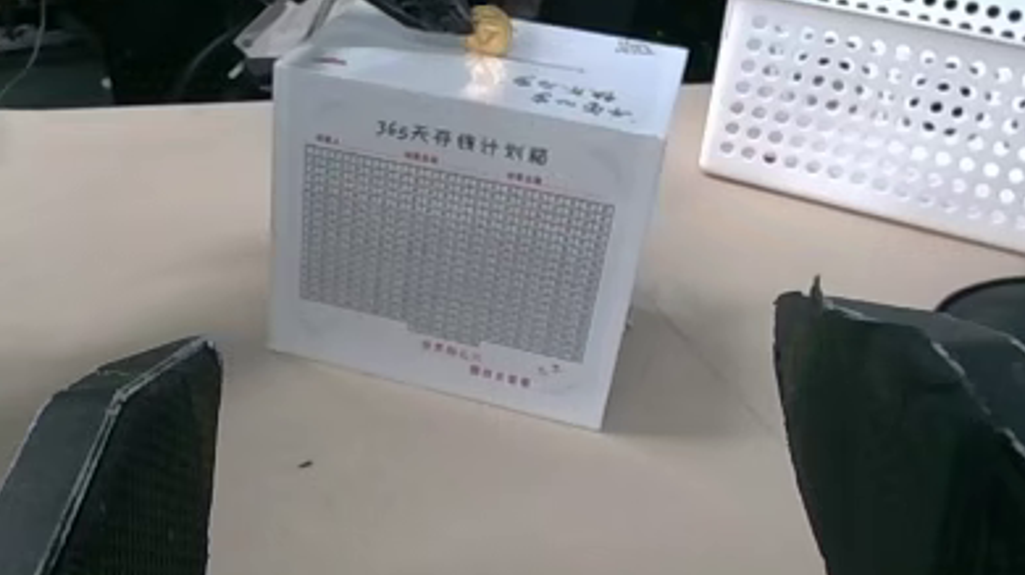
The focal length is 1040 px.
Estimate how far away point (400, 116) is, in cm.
42.3
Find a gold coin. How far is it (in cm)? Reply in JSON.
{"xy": [492, 30], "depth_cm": 46.0}
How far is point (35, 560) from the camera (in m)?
0.063
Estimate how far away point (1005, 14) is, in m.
0.659
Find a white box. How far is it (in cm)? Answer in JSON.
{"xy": [463, 195], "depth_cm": 42.4}
